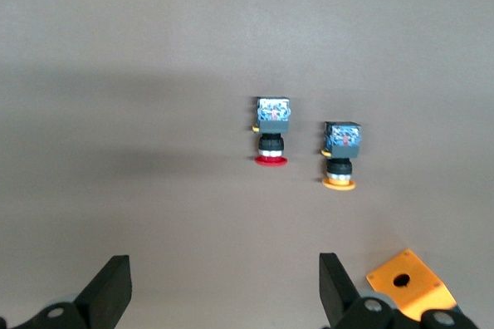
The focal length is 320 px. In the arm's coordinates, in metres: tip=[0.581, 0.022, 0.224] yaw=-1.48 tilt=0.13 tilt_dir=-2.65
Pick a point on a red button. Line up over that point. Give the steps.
Red button: at (271, 137)
Spot straight below the gripper: (225, 149)
Error right in the picture ≈ 0.052 m
Error up in the picture ≈ 0.019 m
Picture right, in the arm's axes = (cos(yaw), sin(yaw)) = (cos(-1.48), sin(-1.48)) = (0.091, -0.996)
Picture up, in the arm's axes = (-sin(yaw), cos(yaw)) = (0.996, 0.091)
Move = error right * picture right + error up * picture up = 0.052 * (0.091, -0.996) + 0.019 * (0.996, 0.091) = (0.024, -0.050) m
New position = tip + move = (0.581, 0.022) + (0.024, -0.050) = (0.605, -0.028) m
Length of the move = sqrt(0.024^2 + (-0.050)^2) = 0.055 m
Lined up already (within 0.02 m)? 0.055 >= 0.02, so no
